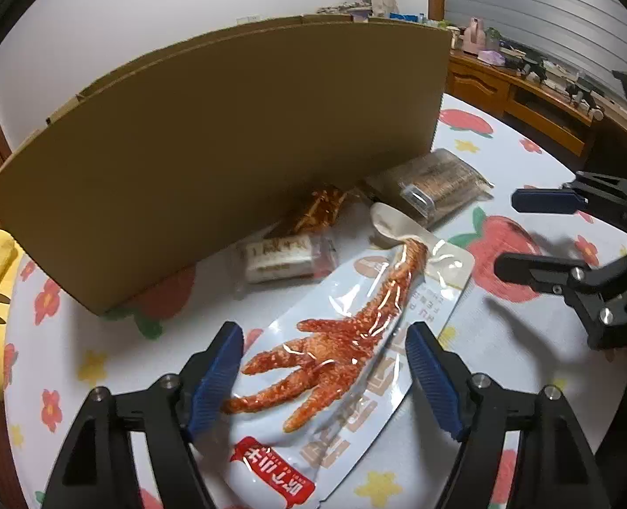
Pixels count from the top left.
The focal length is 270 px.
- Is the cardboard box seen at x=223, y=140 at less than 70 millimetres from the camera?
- nope
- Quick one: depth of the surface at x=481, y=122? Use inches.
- 11.7 inches from the camera.
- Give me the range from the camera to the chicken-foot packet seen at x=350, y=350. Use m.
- About 0.115 metres from the camera.
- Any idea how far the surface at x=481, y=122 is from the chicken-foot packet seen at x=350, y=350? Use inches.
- ~14.5 inches
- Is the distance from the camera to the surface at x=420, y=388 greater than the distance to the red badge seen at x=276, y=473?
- yep
